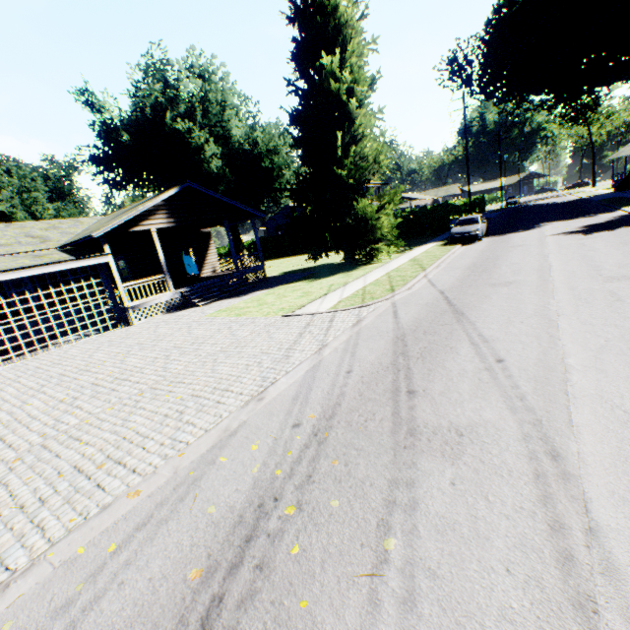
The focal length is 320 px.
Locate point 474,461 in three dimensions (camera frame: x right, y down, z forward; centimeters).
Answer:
(181, 165, 356)

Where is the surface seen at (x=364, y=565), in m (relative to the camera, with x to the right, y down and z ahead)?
(0.43, 2.15, 2.71)

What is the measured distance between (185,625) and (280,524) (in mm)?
1045

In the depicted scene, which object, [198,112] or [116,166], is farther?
[116,166]

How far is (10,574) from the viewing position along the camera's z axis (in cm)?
329

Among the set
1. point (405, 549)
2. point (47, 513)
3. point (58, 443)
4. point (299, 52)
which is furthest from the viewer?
point (299, 52)

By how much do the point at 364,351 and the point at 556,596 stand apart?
16.2 ft

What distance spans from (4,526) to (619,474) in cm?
699

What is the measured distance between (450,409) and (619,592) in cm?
240

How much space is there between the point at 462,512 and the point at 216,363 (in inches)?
255

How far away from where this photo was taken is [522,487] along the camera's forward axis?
3.13 meters

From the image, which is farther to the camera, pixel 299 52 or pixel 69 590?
pixel 299 52

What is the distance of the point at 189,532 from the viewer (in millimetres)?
3367

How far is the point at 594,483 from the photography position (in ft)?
9.94

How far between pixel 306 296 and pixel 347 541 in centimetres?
1177

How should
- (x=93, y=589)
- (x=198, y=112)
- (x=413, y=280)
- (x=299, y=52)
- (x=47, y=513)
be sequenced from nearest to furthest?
(x=93, y=589)
(x=47, y=513)
(x=413, y=280)
(x=299, y=52)
(x=198, y=112)

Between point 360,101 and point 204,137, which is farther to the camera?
point 204,137

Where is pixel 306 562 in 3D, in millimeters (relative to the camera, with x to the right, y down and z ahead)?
(-75, 2218, 2822)

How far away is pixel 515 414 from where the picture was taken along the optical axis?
4156mm

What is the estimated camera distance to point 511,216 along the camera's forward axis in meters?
35.9

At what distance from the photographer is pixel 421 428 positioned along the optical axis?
4.25 m

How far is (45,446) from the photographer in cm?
575

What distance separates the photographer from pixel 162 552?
3.19m
